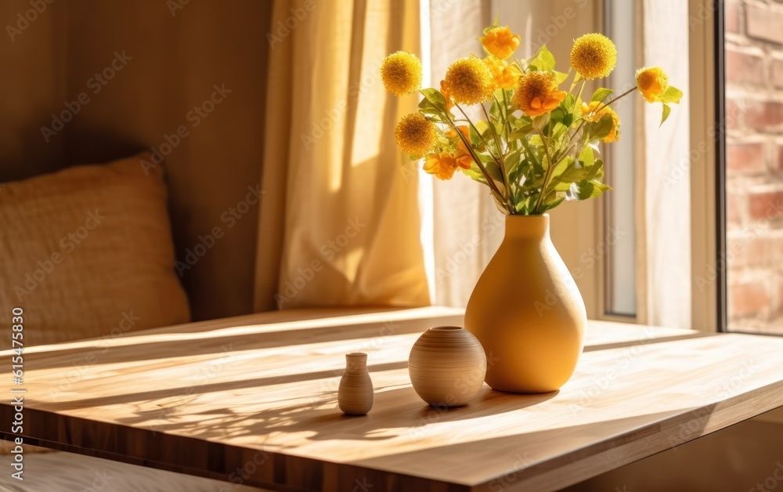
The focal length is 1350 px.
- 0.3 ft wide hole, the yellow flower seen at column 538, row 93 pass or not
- yes
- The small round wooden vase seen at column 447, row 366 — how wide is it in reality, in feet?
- 0.3 ft
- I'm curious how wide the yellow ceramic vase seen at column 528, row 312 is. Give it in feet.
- 0.5 ft
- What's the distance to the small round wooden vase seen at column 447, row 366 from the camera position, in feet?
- 5.2 ft
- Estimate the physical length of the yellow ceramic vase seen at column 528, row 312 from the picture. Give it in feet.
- 0.7 ft
